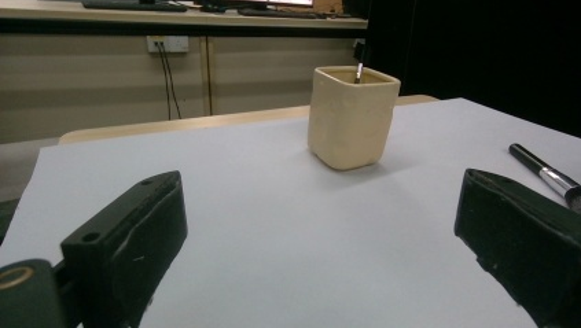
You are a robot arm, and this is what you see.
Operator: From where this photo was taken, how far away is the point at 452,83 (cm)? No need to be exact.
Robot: Approximately 128 centimetres.
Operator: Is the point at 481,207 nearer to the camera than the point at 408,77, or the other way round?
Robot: The point at 481,207 is the nearer one.
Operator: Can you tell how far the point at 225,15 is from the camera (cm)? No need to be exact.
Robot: That's 135 centimetres.
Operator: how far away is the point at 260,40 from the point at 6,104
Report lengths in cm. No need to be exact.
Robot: Straight line: 109 centimetres.
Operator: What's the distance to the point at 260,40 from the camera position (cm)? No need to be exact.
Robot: 154 centimetres, roughly.
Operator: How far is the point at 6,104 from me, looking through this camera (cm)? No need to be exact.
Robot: 114 centimetres from the camera.
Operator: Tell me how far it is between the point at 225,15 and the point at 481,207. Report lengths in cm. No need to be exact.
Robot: Somewhere around 148 centimetres.
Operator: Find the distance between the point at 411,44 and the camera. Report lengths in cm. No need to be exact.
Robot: Roughly 145 centimetres.
